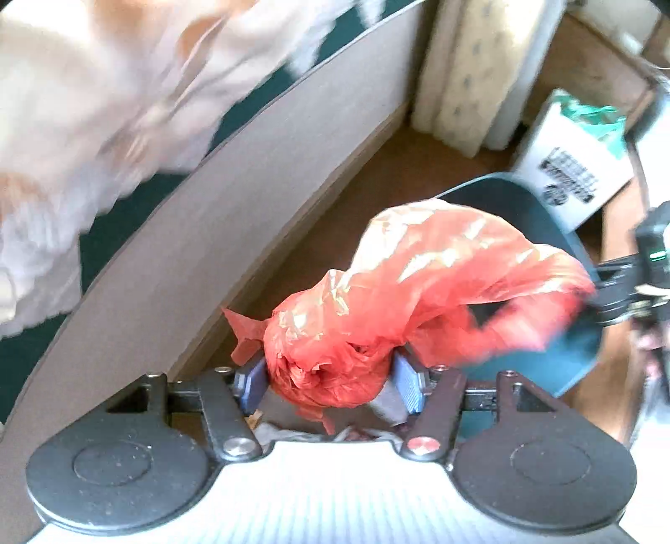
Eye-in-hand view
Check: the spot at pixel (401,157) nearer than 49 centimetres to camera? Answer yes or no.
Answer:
No
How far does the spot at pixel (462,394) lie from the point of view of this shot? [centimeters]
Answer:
8.3
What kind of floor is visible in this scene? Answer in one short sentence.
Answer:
The floor is brown and looks like wood.
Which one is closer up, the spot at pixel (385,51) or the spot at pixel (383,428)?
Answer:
spot at pixel (385,51)
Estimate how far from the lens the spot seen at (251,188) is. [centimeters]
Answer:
35.6
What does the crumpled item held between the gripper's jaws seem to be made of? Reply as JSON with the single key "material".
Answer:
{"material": "thin plastic"}
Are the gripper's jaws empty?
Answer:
No, they're holding something.
